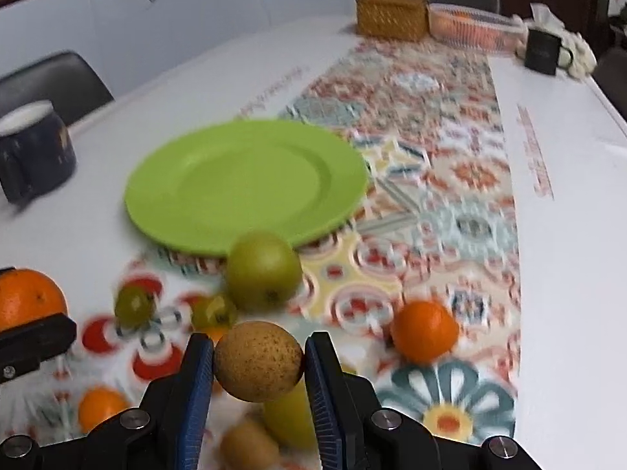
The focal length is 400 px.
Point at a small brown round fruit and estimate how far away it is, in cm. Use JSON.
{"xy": [259, 360], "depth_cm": 11.1}
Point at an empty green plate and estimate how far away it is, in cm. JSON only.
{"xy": [246, 183], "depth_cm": 36.5}
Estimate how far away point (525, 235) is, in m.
0.289
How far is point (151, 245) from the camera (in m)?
0.317
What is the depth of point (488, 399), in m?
0.190
